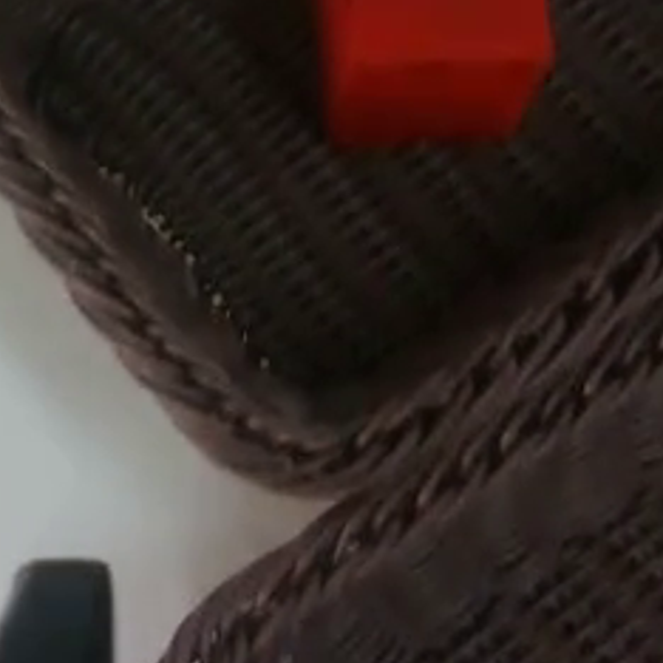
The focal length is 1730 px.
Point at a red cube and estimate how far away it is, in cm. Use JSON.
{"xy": [434, 7], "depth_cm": 41.8}
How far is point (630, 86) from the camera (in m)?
0.471
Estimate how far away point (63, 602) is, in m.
0.106
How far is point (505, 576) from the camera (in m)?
0.419
